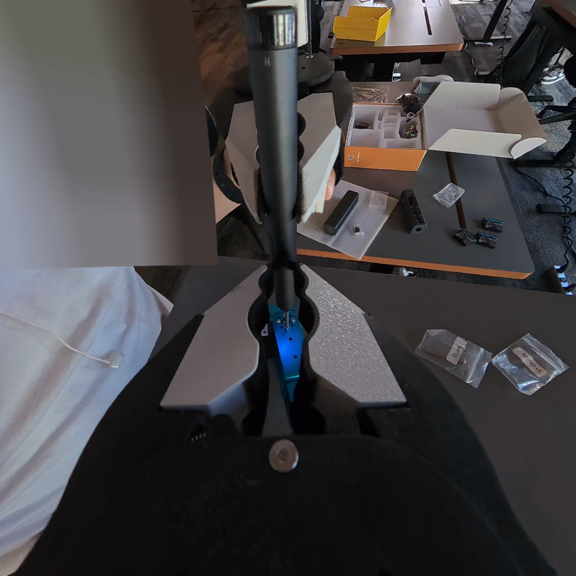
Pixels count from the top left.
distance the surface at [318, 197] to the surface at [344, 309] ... 6 cm
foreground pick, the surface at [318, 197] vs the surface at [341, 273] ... the surface at [318, 197]
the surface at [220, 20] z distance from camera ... 470 cm
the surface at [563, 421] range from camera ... 22 cm
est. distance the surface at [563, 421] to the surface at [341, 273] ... 25 cm
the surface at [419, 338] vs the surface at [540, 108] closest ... the surface at [419, 338]
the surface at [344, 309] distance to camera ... 10 cm
